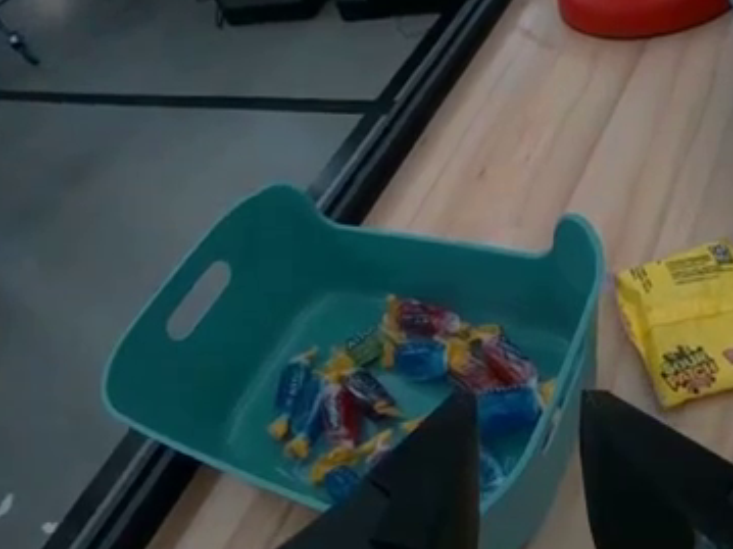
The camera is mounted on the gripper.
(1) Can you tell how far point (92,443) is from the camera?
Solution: 164.4 centimetres.
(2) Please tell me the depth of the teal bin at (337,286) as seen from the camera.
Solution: 38.5 centimetres.
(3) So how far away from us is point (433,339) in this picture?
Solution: 32.8 centimetres.
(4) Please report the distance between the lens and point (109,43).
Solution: 339.5 centimetres.
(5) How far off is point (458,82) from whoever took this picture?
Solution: 50.2 centimetres.
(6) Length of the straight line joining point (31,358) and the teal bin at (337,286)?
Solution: 183.3 centimetres.
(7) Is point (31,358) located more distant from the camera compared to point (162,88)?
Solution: Nope.
